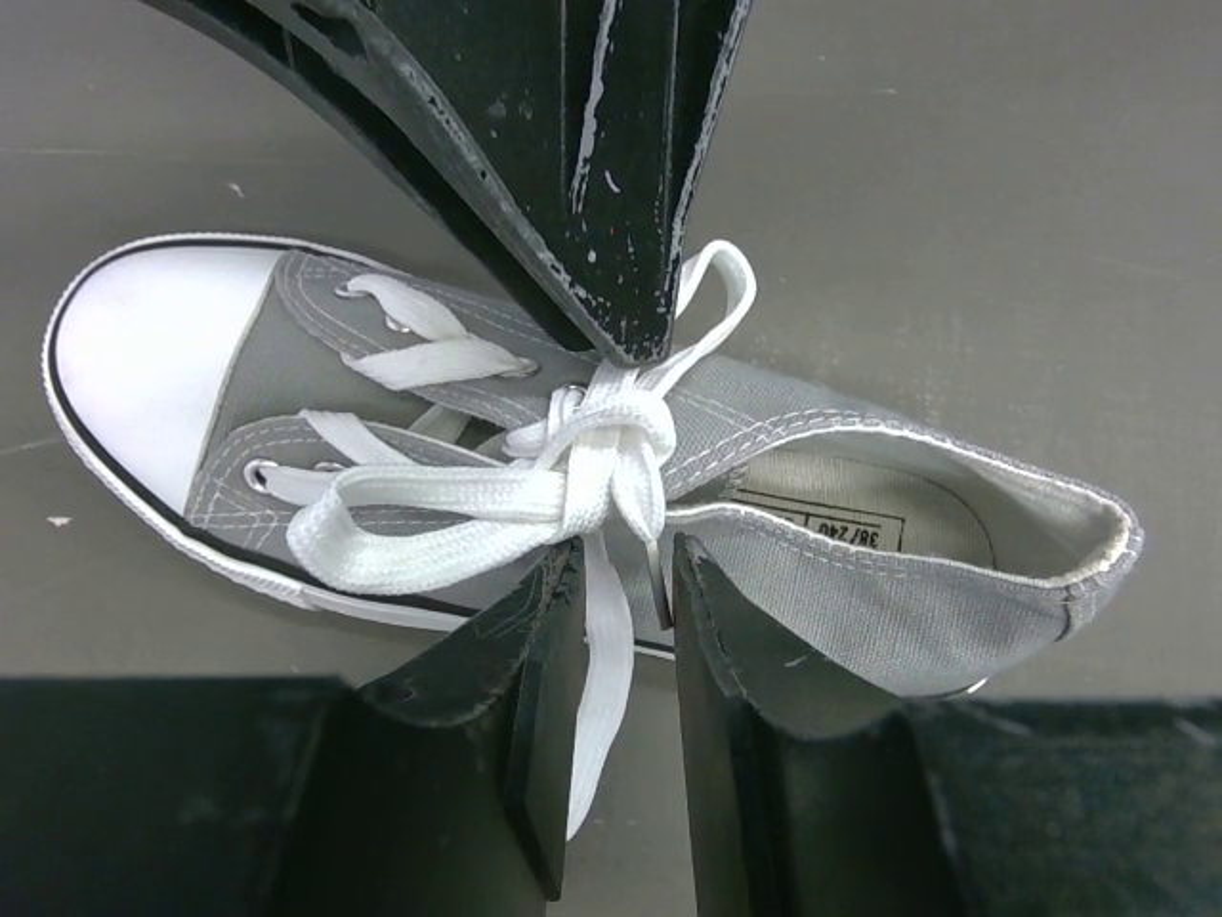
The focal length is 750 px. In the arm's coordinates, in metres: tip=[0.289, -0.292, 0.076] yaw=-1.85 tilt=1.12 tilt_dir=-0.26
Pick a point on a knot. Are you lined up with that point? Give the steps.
Knot: pixel (604, 434)
Going straight down, the gripper lands at: (628, 561)
Error right in the picture ≈ -0.003 m
Error up in the picture ≈ 0.020 m
Picture right, in the arm's axes = (cos(yaw), sin(yaw)) = (cos(-1.85), sin(-1.85)) = (-0.276, -0.961)
Picture up, in the arm's axes = (-sin(yaw), cos(yaw)) = (0.961, -0.276)
Move = error right * picture right + error up * picture up = -0.003 * (-0.276, -0.961) + 0.020 * (0.961, -0.276) = (0.020, -0.003) m
New position = tip + move = (0.289, -0.292) + (0.020, -0.003) = (0.309, -0.295) m
Distance to move = sqrt(0.020^2 + (-0.003)^2) = 0.02022 m
Lined up (within 0.02 m)? 0.02022 >= 0.02, so no
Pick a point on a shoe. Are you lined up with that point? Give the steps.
Shoe: pixel (346, 430)
Going straight down, the gripper lands at: (628, 561)
Error right in the picture ≈ -0.063 m
Error up in the picture ≈ 0.030 m
Picture right, in the arm's axes = (cos(yaw), sin(yaw)) = (cos(-1.85), sin(-1.85)) = (-0.276, -0.961)
Picture up, in the arm's axes = (-sin(yaw), cos(yaw)) = (0.961, -0.276)
Move = error right * picture right + error up * picture up = -0.063 * (-0.276, -0.961) + 0.030 * (0.961, -0.276) = (0.046, 0.052) m
New position = tip + move = (0.289, -0.292) + (0.046, 0.052) = (0.335, -0.240) m
Distance to move = sqrt(0.046^2 + 0.052^2) = 0.069 m
Lined up (within 0.02 m)? 0.069 >= 0.02, so no
